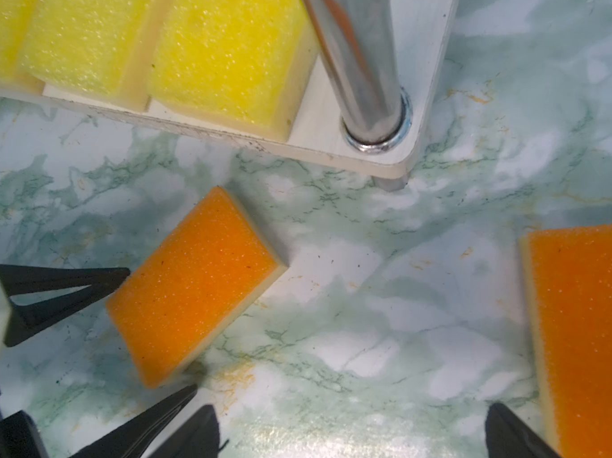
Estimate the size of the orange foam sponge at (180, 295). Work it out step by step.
Real size ~ 11.7 cm
Opposite edges: (128, 347), (253, 225)
Apparent size = sqrt((253 - 128)**2 + (347 - 225)**2) = 175 px
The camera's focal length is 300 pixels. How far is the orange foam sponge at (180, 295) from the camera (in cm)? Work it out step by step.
Depth = focal length * real size / apparent size = 300 * 11.7 / 175 = 20.1 cm
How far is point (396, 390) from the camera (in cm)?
17.5
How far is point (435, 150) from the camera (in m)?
0.188
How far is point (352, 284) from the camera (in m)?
0.189
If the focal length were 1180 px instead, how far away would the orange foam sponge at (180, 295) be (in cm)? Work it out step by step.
Depth = focal length * real size / apparent size = 1180 * 11.7 / 175 = 78.9 cm
